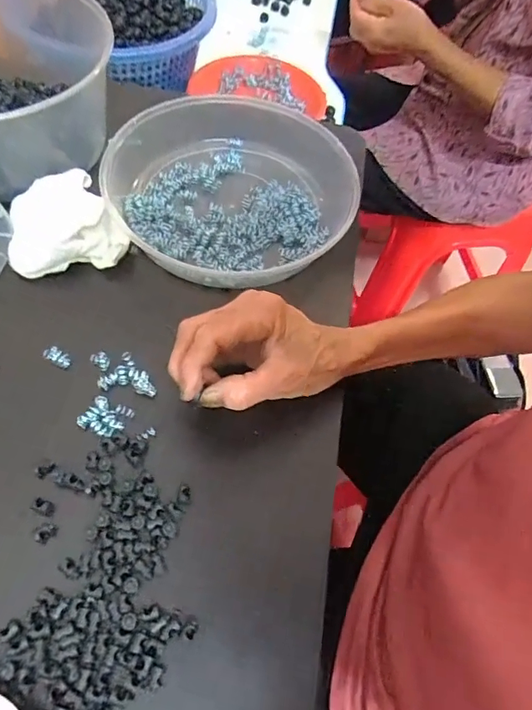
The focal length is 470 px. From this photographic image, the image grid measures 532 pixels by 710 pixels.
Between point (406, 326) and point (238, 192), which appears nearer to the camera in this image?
point (406, 326)

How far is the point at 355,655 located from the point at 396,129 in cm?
79.5

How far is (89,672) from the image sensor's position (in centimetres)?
26.2

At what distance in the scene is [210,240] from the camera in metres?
0.422

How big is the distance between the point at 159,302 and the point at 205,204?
10.7cm

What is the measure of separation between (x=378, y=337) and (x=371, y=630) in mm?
273

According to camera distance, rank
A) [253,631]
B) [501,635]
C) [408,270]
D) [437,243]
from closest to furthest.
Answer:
1. [501,635]
2. [253,631]
3. [437,243]
4. [408,270]

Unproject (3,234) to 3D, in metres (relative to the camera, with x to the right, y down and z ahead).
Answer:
(-0.223, -0.103, 0.400)

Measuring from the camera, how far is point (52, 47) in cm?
56.0

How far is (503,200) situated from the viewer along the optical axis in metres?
0.780

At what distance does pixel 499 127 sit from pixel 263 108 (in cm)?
38.5

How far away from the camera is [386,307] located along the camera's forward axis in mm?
1168

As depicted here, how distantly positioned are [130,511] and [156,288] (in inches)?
7.55

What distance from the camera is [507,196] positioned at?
774 mm

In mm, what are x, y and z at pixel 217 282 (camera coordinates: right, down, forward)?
(-42, -62, 405)

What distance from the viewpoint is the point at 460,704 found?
272mm

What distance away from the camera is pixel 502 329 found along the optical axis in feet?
1.231

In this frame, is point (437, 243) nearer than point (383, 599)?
No

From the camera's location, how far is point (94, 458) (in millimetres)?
323

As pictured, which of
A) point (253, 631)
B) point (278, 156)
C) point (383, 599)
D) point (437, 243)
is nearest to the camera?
point (253, 631)

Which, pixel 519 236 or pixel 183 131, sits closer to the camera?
pixel 183 131

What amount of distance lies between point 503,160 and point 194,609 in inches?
30.00

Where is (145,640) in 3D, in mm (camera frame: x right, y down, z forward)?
(-70, 165, 272)
